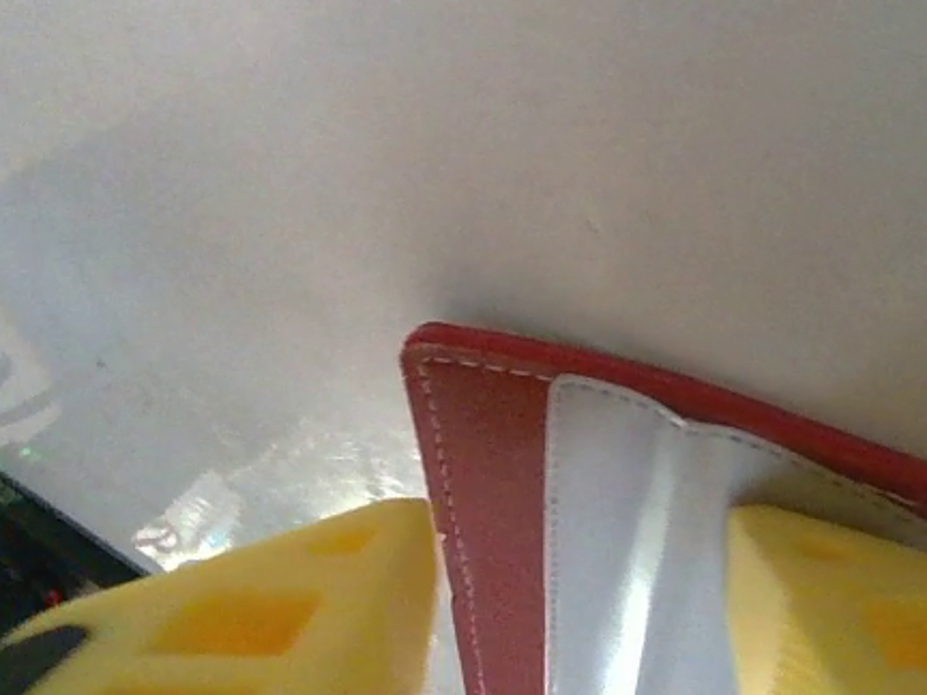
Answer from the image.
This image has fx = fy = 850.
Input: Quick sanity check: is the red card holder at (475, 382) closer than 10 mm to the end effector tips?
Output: nope
